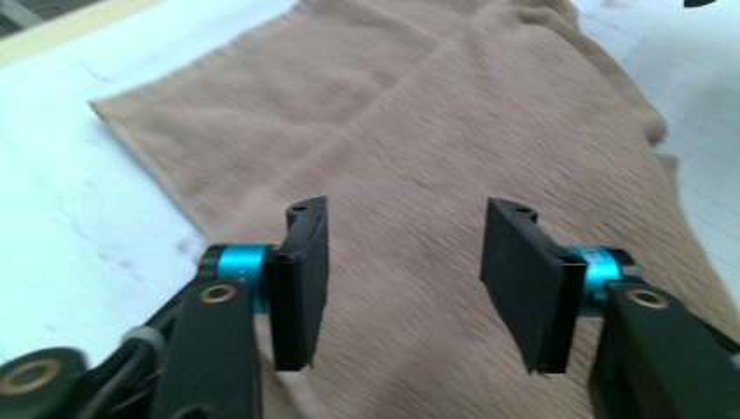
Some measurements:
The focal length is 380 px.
The surface at column 168, row 201 sits 220 millimetres from the camera.
In camera coordinates, the surface at column 128, row 100 has a depth of 264 millimetres.
Along the camera's viewing axis, the surface at column 376, row 168 is 240 millimetres out.
Looking through the camera, the surface at column 658, row 222 is about 206 millimetres away.
